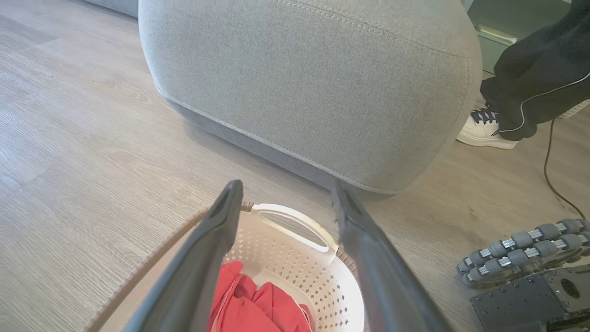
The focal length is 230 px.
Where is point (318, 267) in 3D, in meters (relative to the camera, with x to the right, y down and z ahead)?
(0.033, 0.141, 0.294)

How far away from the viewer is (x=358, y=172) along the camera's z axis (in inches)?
14.39

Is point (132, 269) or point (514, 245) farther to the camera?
point (132, 269)

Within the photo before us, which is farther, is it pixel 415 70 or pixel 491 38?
pixel 491 38

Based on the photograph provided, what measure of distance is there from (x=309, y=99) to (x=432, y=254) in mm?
400

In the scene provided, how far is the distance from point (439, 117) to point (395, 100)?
0.063 m

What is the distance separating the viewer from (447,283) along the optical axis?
41.1cm

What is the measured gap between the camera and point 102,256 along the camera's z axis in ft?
1.165

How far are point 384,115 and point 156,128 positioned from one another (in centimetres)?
53.6

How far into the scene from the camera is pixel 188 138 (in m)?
0.558

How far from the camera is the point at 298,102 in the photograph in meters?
0.333

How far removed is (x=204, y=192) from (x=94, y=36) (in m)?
0.886

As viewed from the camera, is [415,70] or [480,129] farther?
[480,129]

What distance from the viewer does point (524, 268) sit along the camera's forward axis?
30.0 cm

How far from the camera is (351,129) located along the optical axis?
1.055 feet

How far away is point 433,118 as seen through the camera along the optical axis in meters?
0.281

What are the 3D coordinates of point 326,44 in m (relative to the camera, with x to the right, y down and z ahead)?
(0.041, -0.142, 0.277)

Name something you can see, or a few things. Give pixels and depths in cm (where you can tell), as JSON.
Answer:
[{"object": "cable", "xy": [545, 172]}, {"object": "grey seat", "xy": [313, 83], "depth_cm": 30.6}, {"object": "basket", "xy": [295, 216], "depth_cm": 26.2}]
